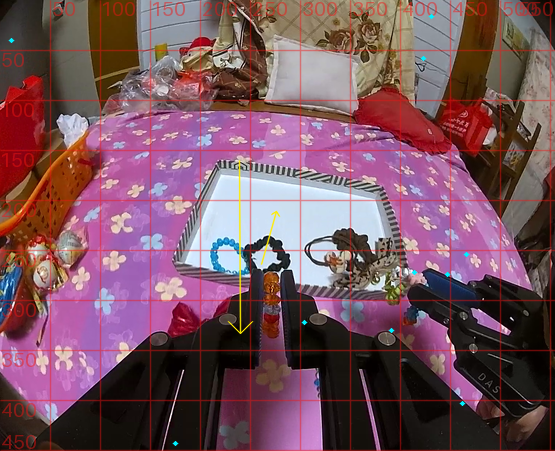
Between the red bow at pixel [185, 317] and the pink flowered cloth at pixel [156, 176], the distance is 12.5 inches.
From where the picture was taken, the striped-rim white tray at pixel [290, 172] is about 16.1 inches away.
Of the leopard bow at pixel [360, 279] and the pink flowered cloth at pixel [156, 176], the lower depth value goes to the leopard bow.
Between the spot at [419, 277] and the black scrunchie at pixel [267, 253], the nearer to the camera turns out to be the spot at [419, 277].
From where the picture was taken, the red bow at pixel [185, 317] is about 9.0 inches away.
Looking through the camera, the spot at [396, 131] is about 27.1 inches away.
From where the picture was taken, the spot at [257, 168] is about 16.1 inches away.
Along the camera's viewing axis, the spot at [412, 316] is 5.8 inches out.
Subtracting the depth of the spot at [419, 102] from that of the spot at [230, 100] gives -8.5 inches.
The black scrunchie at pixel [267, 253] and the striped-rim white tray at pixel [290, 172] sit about 6.7 inches from each other.
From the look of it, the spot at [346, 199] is 16.5 inches from the camera.
